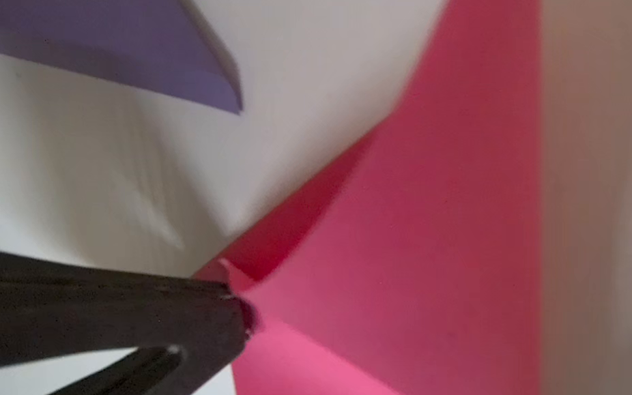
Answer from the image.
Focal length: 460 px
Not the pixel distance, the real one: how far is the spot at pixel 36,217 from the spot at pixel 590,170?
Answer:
~16.1cm
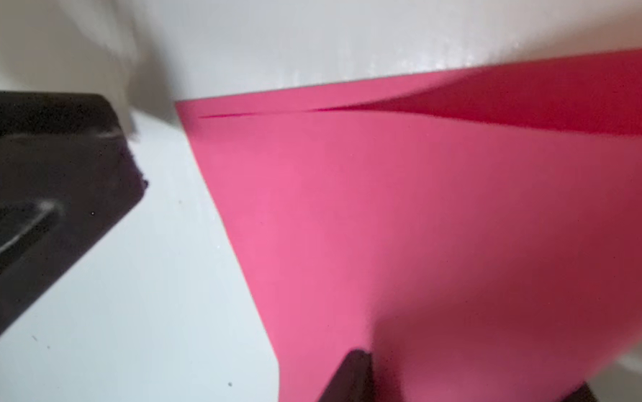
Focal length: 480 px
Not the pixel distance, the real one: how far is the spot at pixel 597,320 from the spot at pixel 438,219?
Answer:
~3.0cm
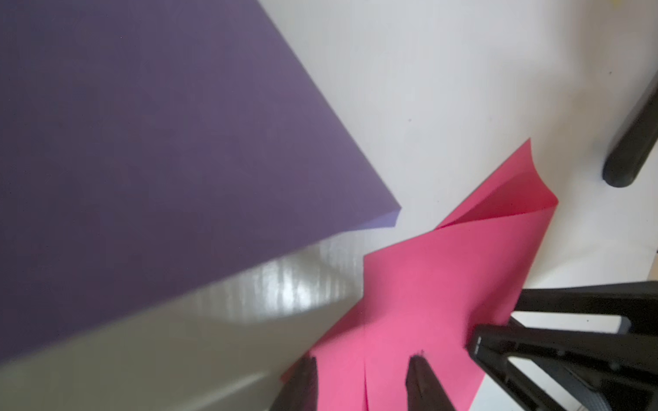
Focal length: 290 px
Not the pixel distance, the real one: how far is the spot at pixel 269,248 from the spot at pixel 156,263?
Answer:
~2.5cm
